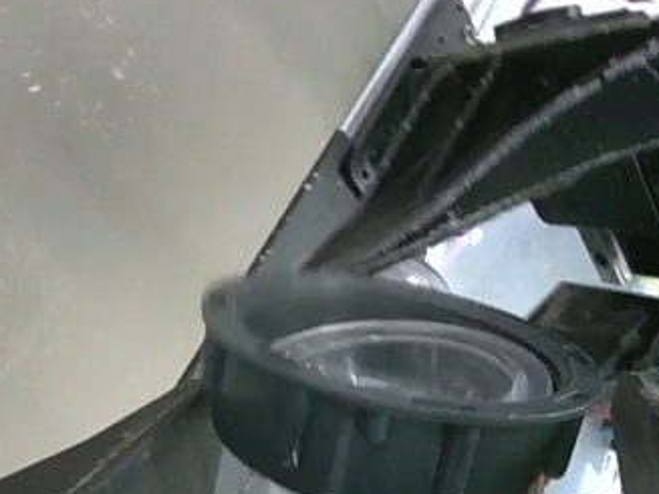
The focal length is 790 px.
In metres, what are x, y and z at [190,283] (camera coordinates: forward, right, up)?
(0.384, -0.065, -0.018)

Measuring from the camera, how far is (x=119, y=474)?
0.103m

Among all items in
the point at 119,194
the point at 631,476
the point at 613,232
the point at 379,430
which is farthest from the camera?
the point at 119,194

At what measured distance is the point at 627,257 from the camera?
23.2 cm

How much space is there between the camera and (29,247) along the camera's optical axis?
321mm

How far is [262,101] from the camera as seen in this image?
0.431 m

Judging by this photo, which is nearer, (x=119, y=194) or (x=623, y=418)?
(x=623, y=418)

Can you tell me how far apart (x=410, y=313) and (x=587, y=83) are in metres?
0.061

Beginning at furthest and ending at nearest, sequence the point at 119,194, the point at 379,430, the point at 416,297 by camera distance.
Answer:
1. the point at 119,194
2. the point at 416,297
3. the point at 379,430

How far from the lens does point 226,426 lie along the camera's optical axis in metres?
0.124

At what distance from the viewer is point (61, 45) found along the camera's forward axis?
13.31 inches

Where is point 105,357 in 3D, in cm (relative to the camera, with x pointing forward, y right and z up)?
(34.5, -9.5, -4.8)

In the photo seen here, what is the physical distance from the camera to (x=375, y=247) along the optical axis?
0.192 metres

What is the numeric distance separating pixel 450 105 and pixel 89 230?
0.615 feet

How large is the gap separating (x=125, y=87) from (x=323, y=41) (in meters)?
0.150

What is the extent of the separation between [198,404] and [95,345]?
217 mm

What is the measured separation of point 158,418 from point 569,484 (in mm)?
672

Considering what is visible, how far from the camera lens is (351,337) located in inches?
6.27

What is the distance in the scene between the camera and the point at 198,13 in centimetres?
39.8

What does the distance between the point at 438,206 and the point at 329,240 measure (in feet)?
0.121

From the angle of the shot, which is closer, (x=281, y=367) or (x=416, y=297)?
(x=281, y=367)

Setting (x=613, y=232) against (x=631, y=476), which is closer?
(x=631, y=476)

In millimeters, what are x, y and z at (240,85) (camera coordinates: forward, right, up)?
(418, -45, 82)
